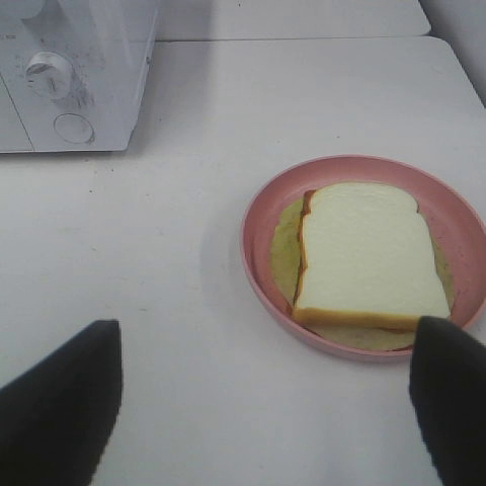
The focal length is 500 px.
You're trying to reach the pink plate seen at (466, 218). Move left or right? right
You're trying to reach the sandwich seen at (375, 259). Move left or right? right
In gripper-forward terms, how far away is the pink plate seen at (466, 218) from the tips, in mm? 313 mm
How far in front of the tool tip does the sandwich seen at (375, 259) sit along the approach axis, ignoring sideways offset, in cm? 24.4 cm
